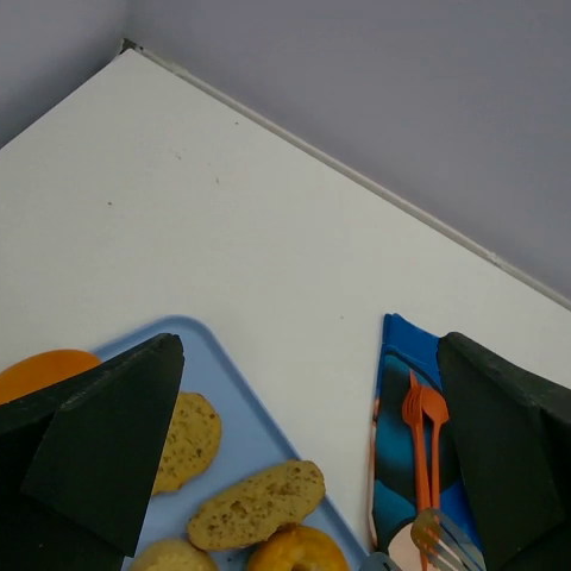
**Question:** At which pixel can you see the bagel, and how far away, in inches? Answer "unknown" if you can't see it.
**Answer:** (295, 550), 13.2 inches

